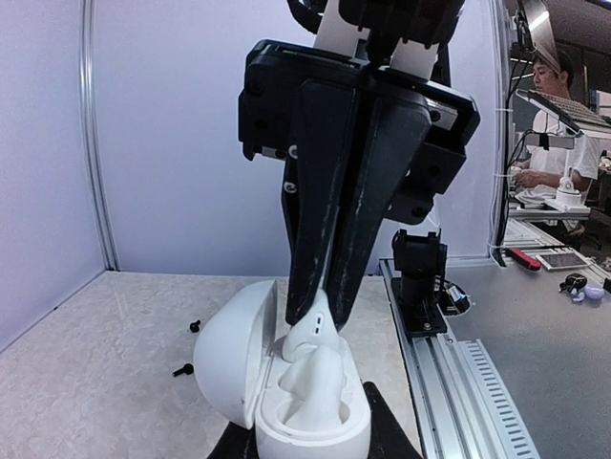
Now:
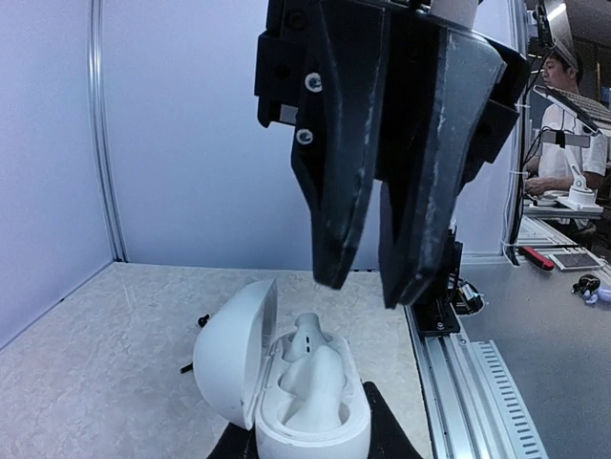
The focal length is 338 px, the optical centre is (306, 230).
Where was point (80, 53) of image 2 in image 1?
[72, 64]
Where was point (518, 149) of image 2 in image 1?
[502, 153]
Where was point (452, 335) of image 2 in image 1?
[439, 335]
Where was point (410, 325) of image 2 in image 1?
[398, 326]
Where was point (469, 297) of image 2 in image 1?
[456, 299]
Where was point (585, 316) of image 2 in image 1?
[572, 313]
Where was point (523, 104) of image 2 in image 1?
[506, 108]
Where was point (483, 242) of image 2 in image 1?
[470, 245]
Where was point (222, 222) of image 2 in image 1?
[212, 230]
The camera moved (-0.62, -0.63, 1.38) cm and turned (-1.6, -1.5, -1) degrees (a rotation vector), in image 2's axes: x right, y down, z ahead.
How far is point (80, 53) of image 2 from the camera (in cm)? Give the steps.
Match in image 1: (72, 64)
Lens distortion: too large to triangulate
Depth by eye ≈ 63.8 cm
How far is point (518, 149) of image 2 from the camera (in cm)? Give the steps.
Match in image 1: (502, 153)
Lens distortion: too large to triangulate
Depth by eye ≈ 63.9 cm
